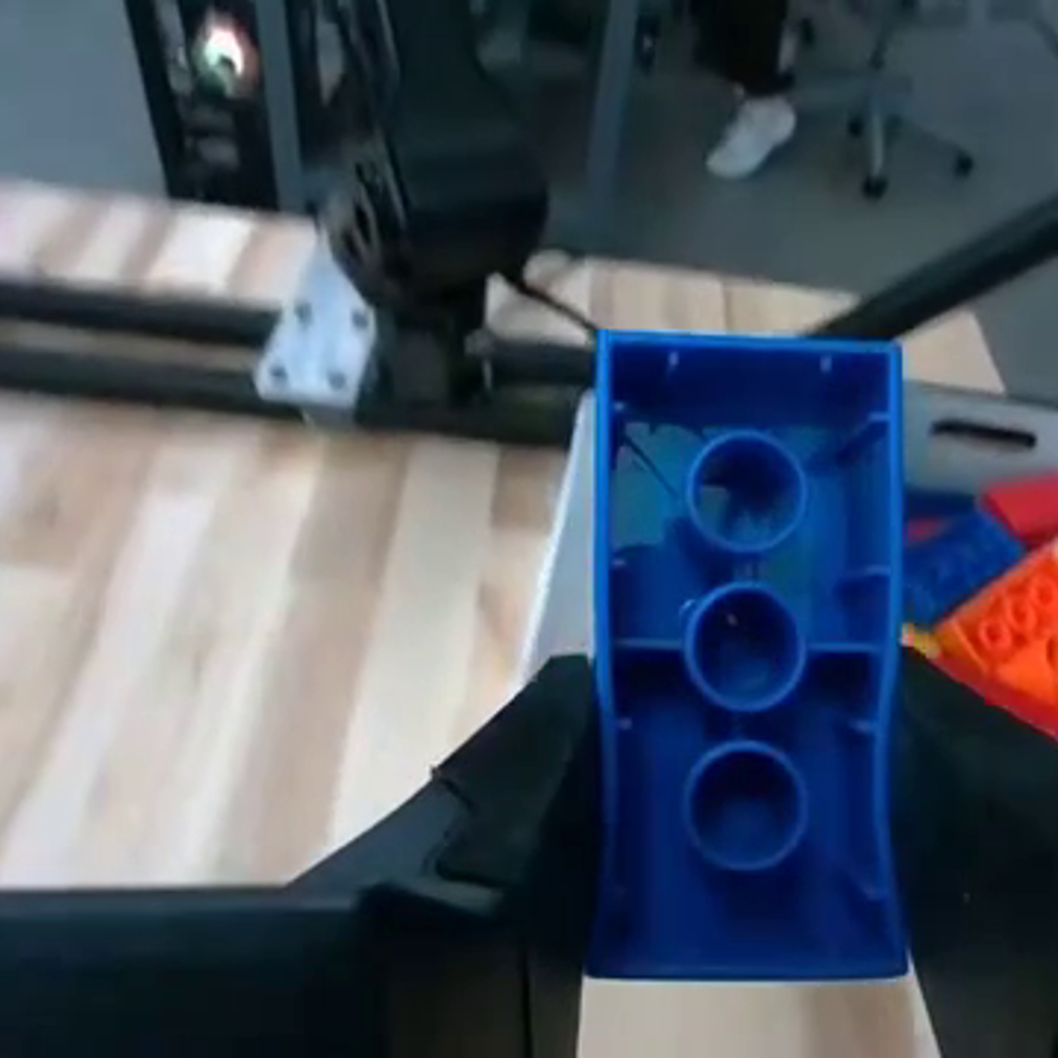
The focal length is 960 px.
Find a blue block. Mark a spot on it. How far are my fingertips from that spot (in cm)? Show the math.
Where the fingertips would meet: at (729, 705), depth: about 11.0 cm
Blue block: at (745, 530), depth: about 10.9 cm
Ahead = object depth - fingertip depth = 10.9 - 11.0 = -0.1 cm
Right of the fingertips: about 0.2 cm
Down from the fingertips: about -2.0 cm
Total distance = sqrt(ahead^2 + right^2 + down^2) = sqrt((-0.1)^2 + 0.2^2 + (-2.0)^2) = 2.0 cm
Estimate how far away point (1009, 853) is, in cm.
6.9
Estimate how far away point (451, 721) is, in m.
0.402
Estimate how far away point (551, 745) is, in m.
0.081
